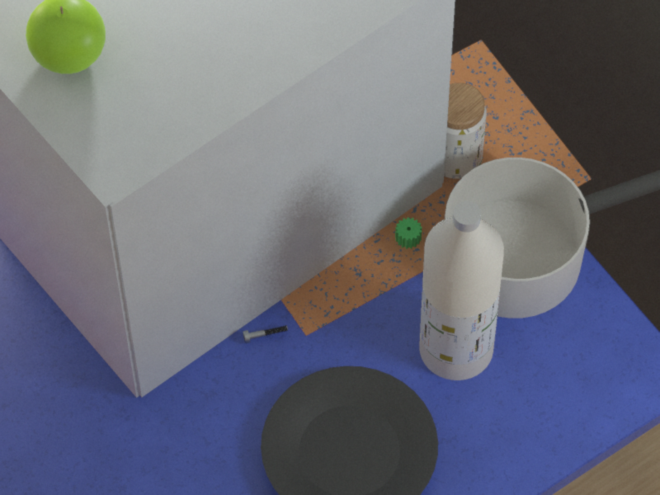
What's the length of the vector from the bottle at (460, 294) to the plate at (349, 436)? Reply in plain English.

A straight line from the bottle at (460, 294) to the plate at (349, 436) would be 0.25 m long.

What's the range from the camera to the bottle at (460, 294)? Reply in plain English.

The camera is separated from the bottle at (460, 294) by 2.75 m.

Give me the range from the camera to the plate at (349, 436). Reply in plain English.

The plate at (349, 436) sits 2.89 m from the camera.

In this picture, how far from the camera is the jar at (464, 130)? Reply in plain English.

From the viewpoint of this photo, the jar at (464, 130) is 2.97 m away.

